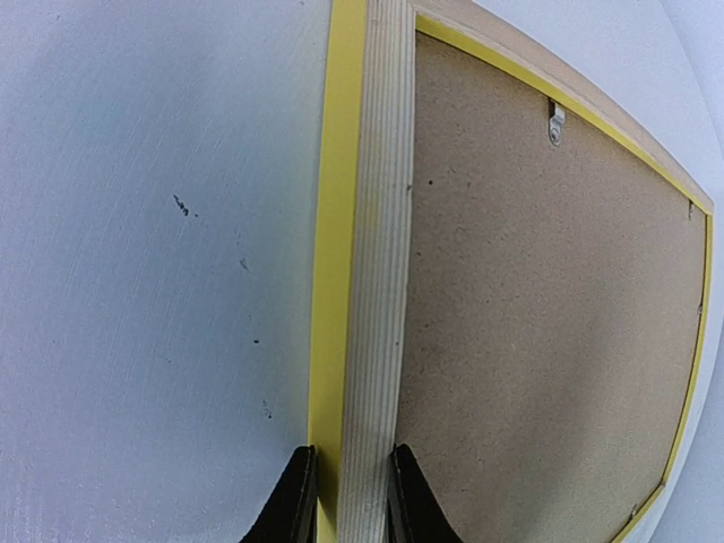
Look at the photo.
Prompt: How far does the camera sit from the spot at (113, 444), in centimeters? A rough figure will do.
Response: 7 centimeters

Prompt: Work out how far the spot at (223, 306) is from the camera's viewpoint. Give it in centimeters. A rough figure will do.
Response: 8 centimeters

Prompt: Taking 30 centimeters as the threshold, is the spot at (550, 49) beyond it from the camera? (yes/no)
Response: No

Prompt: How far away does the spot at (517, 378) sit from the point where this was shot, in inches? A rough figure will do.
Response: 5 inches

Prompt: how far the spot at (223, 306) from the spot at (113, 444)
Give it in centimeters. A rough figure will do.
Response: 4 centimeters

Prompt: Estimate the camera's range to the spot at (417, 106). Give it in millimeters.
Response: 102 millimeters

